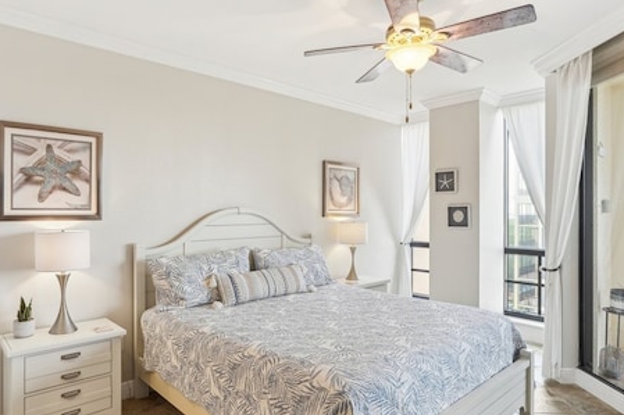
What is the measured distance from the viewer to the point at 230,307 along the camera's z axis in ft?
9.37

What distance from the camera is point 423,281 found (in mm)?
5736

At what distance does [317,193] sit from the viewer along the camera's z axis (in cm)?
456

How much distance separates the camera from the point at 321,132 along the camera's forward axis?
4.64m

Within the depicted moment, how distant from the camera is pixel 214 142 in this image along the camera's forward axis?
359 cm

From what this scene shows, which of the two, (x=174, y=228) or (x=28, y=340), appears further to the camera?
(x=174, y=228)

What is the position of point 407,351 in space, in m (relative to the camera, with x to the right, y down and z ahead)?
(0.47, 0.71, 1.99)

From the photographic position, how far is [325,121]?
4.69 m

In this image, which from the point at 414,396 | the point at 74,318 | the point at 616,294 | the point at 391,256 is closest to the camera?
the point at 414,396

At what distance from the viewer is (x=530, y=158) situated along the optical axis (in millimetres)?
4621

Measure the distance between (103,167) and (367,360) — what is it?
2.32m

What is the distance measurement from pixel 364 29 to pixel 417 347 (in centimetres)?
218

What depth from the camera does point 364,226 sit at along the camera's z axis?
455 centimetres

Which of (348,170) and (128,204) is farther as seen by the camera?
(348,170)

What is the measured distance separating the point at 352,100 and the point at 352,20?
211cm

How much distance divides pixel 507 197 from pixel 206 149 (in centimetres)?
362

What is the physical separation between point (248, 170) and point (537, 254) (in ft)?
11.1

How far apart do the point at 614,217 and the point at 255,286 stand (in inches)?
111

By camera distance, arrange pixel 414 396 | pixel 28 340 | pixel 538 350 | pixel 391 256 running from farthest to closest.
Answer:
pixel 391 256
pixel 538 350
pixel 28 340
pixel 414 396

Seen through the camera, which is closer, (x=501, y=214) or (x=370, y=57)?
(x=370, y=57)

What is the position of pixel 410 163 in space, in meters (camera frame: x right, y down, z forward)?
(1.36, -0.62, 5.75)

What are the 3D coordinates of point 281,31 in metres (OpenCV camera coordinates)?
(-0.23, -1.28, 2.94)

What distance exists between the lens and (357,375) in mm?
1695
